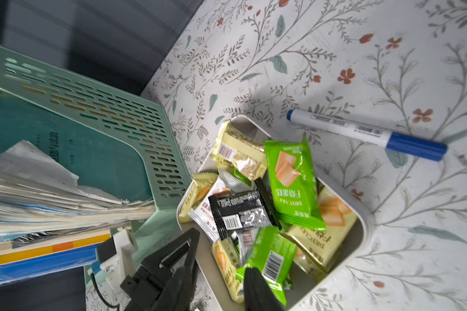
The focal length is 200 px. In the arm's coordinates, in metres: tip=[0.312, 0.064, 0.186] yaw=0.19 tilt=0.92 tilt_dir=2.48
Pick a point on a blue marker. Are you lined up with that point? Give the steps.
Blue marker: pixel (392, 140)
Spot straight below the gripper: (308, 240)
Gap right in the image ≈ 0.070 m
Gap up in the image ≈ 0.086 m
Image right, in the arm's axes = (cos(yaw), sin(yaw)) = (cos(0.19), sin(0.19)) = (0.982, 0.189)
Image up, in the arm's axes = (-sin(yaw), cos(yaw)) = (-0.189, 0.982)
Move = gap right * image right + gap up * image up = 0.070 * (0.982, 0.189) + 0.086 * (-0.189, 0.982) = (0.052, 0.098) m
Target = tip + move = (0.312, 0.064) + (0.052, 0.098) = (0.364, 0.162) m
Distance to move = sqrt(0.052^2 + 0.098^2) = 0.111 m
Lined up (within 0.02 m)? 0.111 >= 0.02, so no
